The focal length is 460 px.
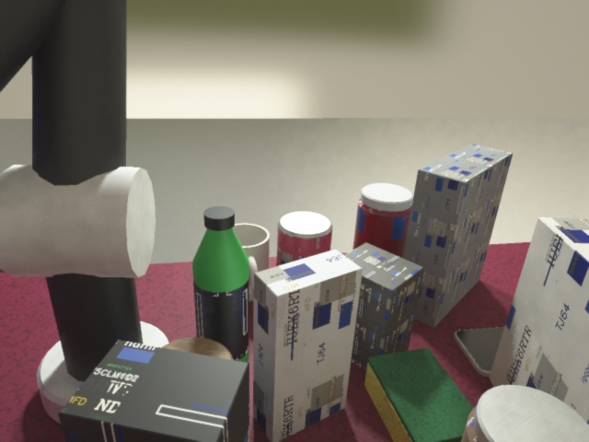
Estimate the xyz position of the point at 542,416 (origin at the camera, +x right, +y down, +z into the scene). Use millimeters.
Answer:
(183, 144, 337)

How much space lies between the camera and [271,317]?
372mm

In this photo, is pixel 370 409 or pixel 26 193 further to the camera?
pixel 370 409

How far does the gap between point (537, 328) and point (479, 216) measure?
195 mm

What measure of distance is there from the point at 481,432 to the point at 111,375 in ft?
0.844

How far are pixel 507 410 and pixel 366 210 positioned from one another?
1.095 ft

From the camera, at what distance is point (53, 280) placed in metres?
0.396

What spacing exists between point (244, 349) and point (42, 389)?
0.199 meters

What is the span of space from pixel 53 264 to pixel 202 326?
166 mm

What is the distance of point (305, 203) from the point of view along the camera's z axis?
2.882 m

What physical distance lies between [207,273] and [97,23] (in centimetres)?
23.9

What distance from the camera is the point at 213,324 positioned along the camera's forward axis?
47.6cm

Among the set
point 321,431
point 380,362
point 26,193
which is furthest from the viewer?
point 380,362

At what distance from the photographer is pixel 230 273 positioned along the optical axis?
453 millimetres

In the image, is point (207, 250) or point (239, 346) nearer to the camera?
point (207, 250)

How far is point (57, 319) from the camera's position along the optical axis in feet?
1.382

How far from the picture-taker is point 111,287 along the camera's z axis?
16.18 inches

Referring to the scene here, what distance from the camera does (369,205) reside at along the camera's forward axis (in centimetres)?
62.7

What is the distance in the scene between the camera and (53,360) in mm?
468

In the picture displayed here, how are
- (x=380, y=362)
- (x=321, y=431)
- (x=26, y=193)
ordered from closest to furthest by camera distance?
1. (x=26, y=193)
2. (x=321, y=431)
3. (x=380, y=362)

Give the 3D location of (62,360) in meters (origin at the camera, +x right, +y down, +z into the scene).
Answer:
(-0.238, 0.143, 0.469)

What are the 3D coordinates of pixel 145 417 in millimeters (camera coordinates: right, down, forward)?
(-84, 111, 259)
